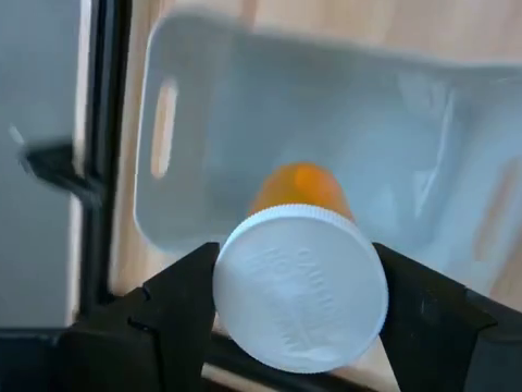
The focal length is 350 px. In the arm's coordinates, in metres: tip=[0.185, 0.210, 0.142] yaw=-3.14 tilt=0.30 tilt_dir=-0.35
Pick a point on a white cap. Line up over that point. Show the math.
White cap: at (298, 289)
Going straight down, the gripper lands at: (298, 260)
Error right in the picture: about 0.004 m
Error up in the picture: about 0.001 m
Picture right, in the arm's axes = (cos(yaw), sin(yaw)) = (cos(-3.14), sin(-3.14)) = (-1.000, -0.002)
Picture up, in the arm's axes = (-sin(yaw), cos(yaw)) = (0.002, -1.000)
Move = error right * picture right + error up * picture up = 0.004 * (-1.000, -0.002) + 0.001 * (0.002, -1.000) = (-0.004, -0.001) m
Goal = tip + move = (0.185, 0.210) + (-0.004, -0.001) = (0.181, 0.209) m
Length of the move = sqrt((-0.004)^2 + (-0.001)^2) = 0.004 m
Lined up before moving (within 0.02 m)? 0.004 < 0.02, so yes
